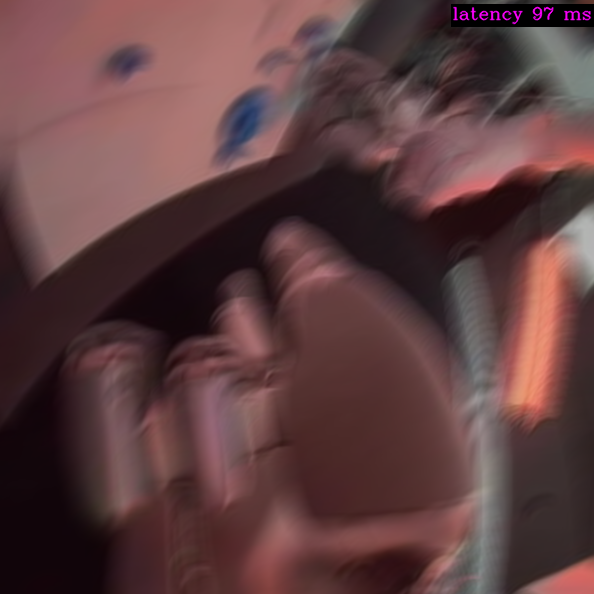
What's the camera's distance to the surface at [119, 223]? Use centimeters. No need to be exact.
about 18 cm
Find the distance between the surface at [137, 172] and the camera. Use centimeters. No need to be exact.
about 17 cm
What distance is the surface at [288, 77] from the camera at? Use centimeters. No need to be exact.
about 25 cm
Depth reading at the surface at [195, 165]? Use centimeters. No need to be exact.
about 24 cm
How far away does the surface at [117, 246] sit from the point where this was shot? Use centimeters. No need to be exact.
about 20 cm
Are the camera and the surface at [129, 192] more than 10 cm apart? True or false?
true
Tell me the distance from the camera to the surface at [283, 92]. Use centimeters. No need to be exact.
about 27 cm
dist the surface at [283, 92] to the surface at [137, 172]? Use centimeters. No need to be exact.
about 21 cm
